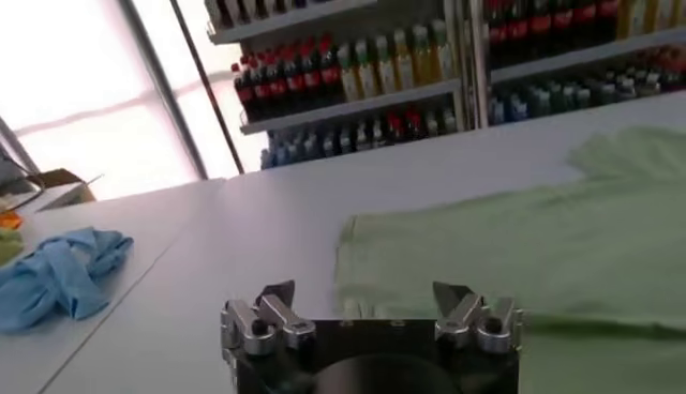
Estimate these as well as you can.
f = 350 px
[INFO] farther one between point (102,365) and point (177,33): Point (177,33).
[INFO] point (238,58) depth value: 1.9 meters.
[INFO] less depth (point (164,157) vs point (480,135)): Point (480,135).
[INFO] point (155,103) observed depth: 2.1 meters.
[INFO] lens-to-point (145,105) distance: 2.1 meters.
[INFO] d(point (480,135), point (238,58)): 1.6 meters.
